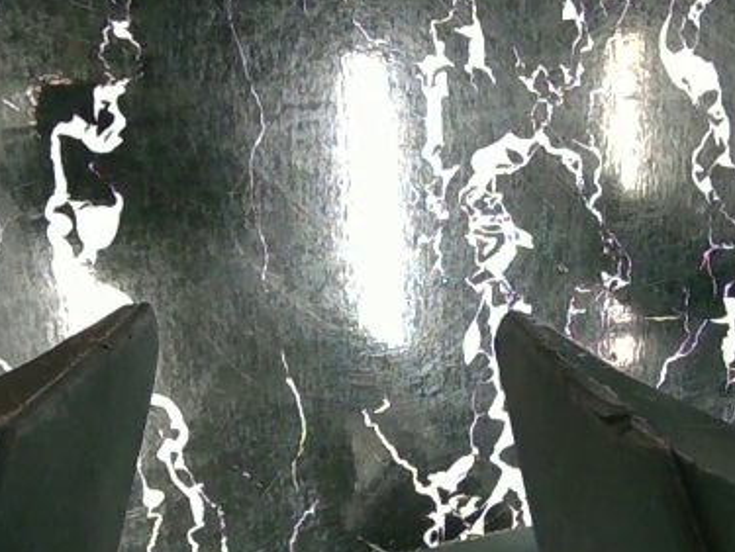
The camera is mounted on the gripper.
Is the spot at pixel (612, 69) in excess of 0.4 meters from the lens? nope
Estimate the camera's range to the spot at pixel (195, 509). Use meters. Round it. 0.27 meters
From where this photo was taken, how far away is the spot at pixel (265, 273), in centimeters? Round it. 25 centimeters
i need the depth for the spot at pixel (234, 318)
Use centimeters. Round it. 26 centimeters
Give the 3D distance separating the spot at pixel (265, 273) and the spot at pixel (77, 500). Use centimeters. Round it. 15 centimeters
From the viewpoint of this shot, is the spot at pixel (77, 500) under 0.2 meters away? yep
